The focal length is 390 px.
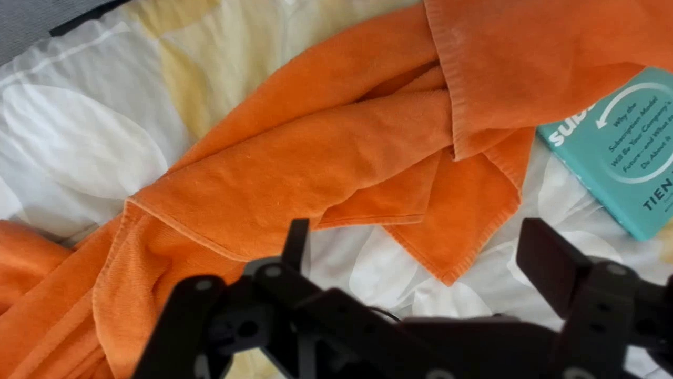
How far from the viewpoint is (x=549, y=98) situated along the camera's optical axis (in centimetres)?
35.3

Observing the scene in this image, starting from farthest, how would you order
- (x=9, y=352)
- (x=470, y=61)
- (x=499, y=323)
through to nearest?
(x=9, y=352) → (x=470, y=61) → (x=499, y=323)

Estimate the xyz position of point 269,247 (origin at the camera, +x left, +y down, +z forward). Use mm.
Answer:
(64, 52, 354)

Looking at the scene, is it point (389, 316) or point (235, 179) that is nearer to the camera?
point (235, 179)

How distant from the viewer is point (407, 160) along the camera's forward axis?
37.2 centimetres

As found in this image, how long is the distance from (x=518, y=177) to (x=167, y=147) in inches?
14.50

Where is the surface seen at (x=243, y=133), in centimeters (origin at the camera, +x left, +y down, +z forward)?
(8.9, -5.4, 35.9)

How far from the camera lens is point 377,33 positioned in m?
0.35

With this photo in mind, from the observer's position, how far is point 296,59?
0.35 m

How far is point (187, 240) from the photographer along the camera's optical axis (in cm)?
35.2

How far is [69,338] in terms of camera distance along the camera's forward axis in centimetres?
36.9

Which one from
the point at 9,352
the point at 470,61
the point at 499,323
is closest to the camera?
the point at 499,323

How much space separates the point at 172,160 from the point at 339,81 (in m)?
0.19

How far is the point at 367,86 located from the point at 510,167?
18.9cm

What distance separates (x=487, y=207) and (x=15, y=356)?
0.50 meters

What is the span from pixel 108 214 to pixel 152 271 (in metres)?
0.09

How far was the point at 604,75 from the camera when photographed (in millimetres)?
373

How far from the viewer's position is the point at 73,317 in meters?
0.36

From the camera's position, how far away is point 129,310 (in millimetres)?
344

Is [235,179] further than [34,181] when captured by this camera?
No

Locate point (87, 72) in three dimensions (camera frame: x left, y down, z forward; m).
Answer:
(0.237, -0.111, 0.364)

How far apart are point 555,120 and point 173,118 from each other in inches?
14.95

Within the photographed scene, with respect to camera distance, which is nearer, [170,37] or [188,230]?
[188,230]
